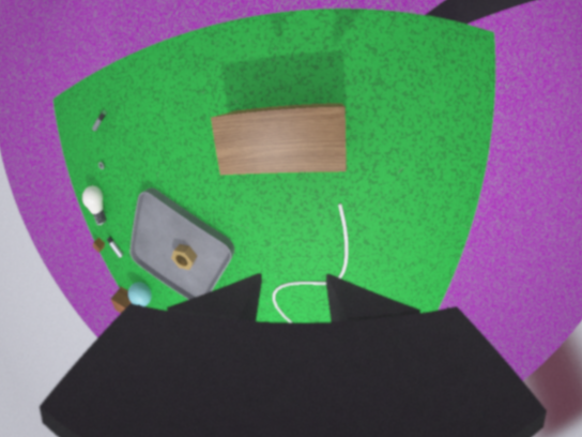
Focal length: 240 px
Input: Find the distance between the bulb at <94, 204> and the block at <281, 139>. In centimeters, please.
Output: 38.7 centimeters
Input: What is the depth value of the ball at <139, 294> (centimeters)?
Output: 44.5 centimeters
Input: Please report the distance between the lens and the spot at <119, 252>. In centimeters, please.
Output: 43.4 centimeters
Input: distance the tray at <172, 232> and the battery at <100, 120>
In centimeters, please.
Output: 23.4 centimeters
Input: What depth does the camera see the battery at <100, 120> at (centimeters)?
Output: 28.8 centimeters
Input: Check: the bulb at <94, 204> nearer than 22 centimeters to camera?
Output: no
Input: What distance separates the tray at <172, 232> from the camera (centimeters)?
Output: 37.9 centimeters
